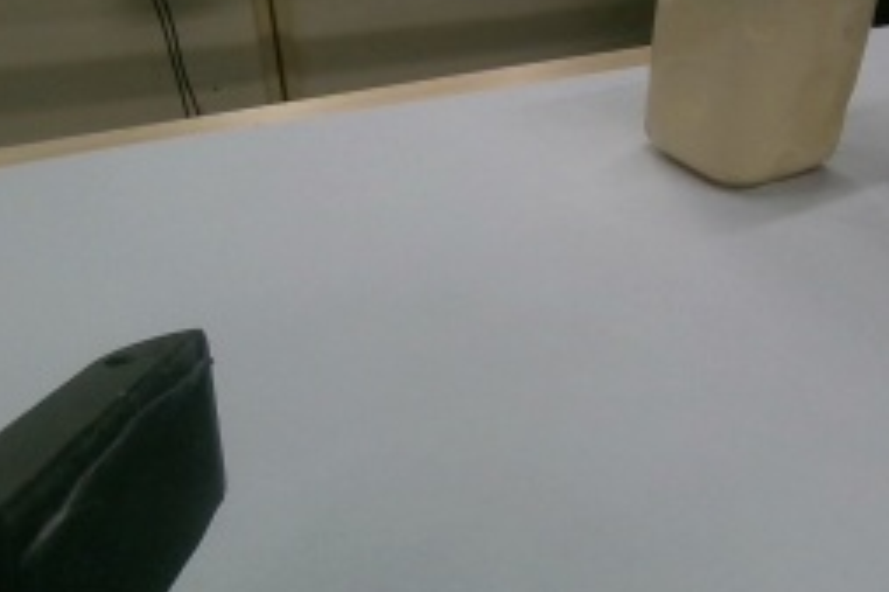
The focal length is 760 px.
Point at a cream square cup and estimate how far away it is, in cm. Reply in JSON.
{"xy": [761, 26], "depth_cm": 32.6}
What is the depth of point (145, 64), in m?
1.356
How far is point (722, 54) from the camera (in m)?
0.341
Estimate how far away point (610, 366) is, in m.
0.261
